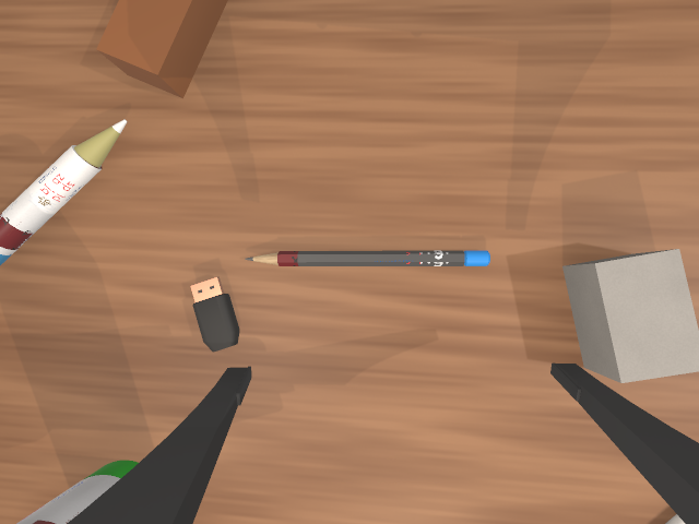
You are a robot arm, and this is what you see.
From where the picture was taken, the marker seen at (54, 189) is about nineteen centimetres away.
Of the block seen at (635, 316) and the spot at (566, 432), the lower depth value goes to the block seen at (635, 316).
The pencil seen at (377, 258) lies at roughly eighteen centimetres from the camera.
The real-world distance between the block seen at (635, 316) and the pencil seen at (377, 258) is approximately eleven centimetres.
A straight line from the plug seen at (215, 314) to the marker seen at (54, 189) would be ten centimetres long.
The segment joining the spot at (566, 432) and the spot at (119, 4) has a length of twenty-nine centimetres.
